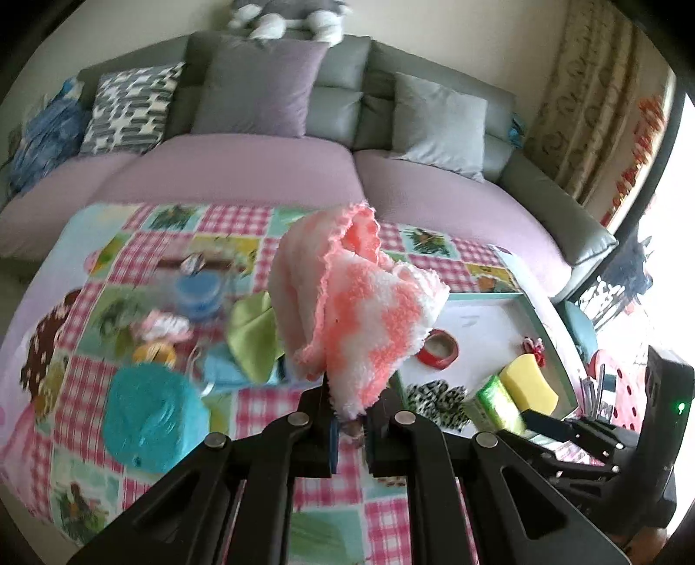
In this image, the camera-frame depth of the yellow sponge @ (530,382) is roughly 11.2 inches.
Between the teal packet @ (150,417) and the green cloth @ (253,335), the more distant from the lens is the green cloth.
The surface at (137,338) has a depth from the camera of 8.1 inches.
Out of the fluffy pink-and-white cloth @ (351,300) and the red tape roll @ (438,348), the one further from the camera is the red tape roll.
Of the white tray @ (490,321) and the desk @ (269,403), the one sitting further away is the white tray.
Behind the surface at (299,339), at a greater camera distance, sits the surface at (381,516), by 3.8 inches.
